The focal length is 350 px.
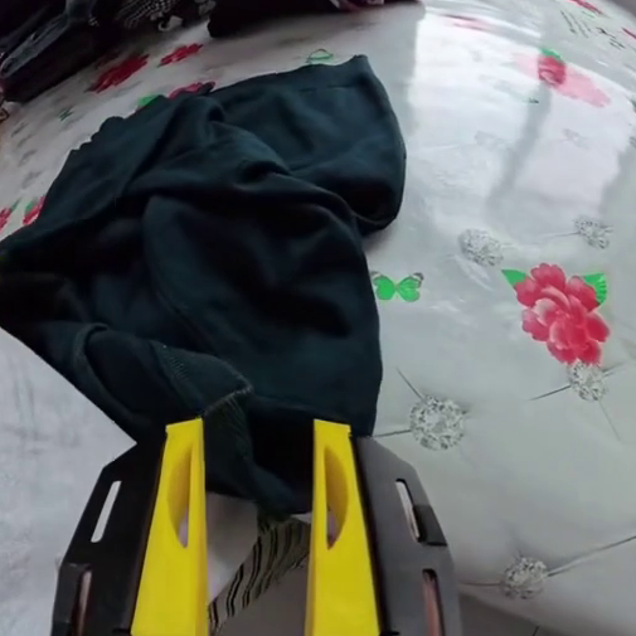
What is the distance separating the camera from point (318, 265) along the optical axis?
261mm

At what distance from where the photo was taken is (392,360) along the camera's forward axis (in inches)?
9.61

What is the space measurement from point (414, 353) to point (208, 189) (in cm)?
19.2

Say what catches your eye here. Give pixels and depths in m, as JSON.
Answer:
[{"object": "long sleeve", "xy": [223, 219], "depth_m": 0.265}]

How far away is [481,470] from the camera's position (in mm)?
205

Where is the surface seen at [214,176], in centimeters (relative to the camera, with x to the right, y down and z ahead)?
(-7.4, -11.3, 26.7)

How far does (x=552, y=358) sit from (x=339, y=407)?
16.3 cm

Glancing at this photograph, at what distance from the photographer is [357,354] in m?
0.239

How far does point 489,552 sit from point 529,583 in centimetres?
4.2

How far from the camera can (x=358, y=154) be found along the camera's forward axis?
32.0cm

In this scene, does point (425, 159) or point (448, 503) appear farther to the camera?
point (425, 159)

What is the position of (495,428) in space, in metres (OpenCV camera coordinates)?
(0.120, 0.064, 0.216)

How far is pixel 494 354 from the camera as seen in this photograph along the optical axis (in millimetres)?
240

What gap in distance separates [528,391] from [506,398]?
0.061 feet

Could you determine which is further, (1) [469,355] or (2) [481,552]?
(1) [469,355]

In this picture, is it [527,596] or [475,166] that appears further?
[475,166]

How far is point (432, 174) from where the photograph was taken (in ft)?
1.061

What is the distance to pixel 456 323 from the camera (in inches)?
9.99
